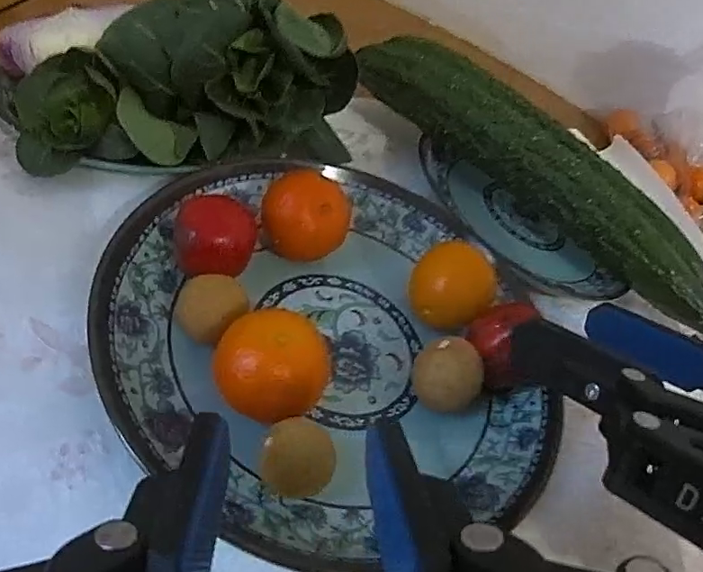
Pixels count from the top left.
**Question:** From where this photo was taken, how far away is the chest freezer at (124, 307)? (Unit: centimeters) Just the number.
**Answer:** Not visible.

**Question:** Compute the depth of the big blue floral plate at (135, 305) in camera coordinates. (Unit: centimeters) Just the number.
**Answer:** 17.3

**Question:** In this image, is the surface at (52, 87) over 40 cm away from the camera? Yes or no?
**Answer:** No.

